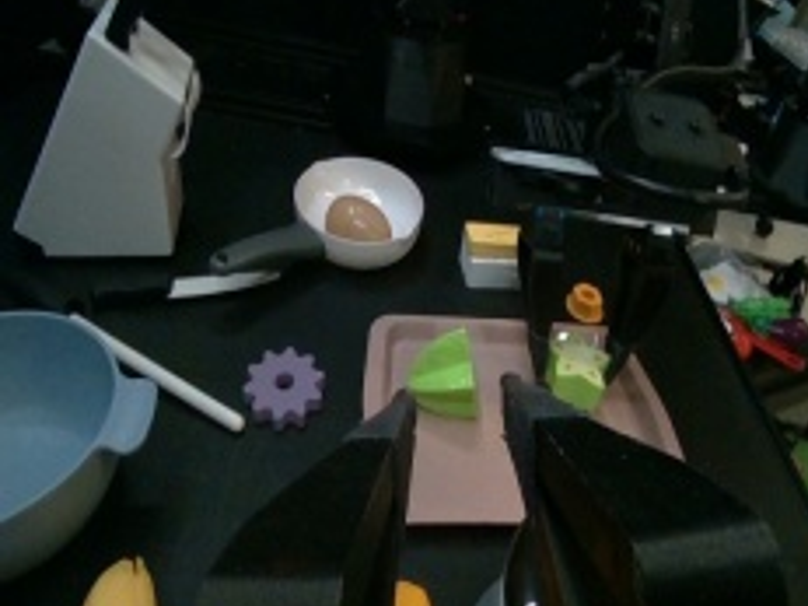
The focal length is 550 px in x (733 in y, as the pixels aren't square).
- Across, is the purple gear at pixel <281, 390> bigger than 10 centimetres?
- No
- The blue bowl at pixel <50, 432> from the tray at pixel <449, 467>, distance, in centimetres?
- Around 23.7 centimetres.
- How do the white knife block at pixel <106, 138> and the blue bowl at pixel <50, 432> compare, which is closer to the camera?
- the blue bowl
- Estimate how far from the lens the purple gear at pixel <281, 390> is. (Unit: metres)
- It's roughly 0.366 metres from the lens.
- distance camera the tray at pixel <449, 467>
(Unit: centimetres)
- Approximately 35.8 centimetres.
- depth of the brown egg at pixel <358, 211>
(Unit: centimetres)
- Estimated at 46.7 centimetres.
